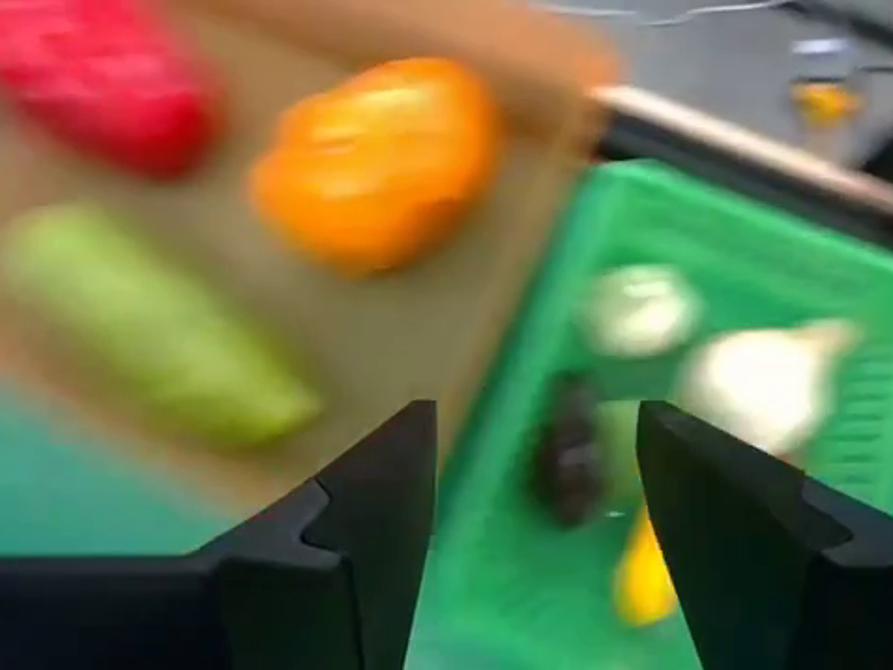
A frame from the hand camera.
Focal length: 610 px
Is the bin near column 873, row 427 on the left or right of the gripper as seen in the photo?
Right
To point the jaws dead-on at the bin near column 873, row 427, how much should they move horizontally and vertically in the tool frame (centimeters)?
Right by 10.6 cm; down by 3.8 cm
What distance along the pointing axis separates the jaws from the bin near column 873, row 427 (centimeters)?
6.8 cm
